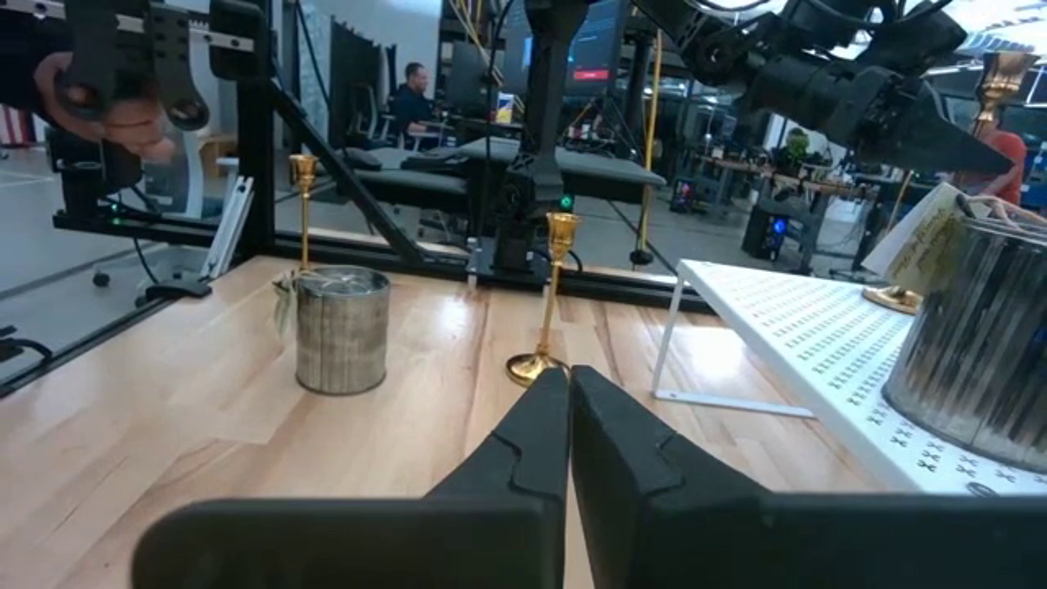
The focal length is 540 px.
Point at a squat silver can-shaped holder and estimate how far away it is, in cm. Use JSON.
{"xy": [344, 292], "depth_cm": 42.6}
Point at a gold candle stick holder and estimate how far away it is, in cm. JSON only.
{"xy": [525, 365], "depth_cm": 52.7}
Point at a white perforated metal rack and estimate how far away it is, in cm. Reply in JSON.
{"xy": [826, 337], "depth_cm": 33.7}
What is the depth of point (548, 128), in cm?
70.2
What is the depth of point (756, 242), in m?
4.223
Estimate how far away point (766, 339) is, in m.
0.319
